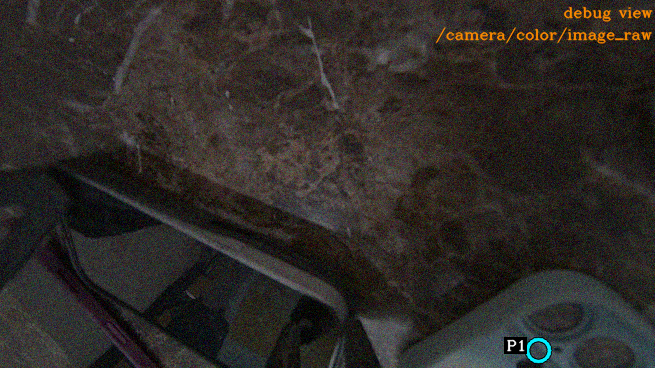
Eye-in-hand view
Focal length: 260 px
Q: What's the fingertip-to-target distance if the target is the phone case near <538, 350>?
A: 68 mm
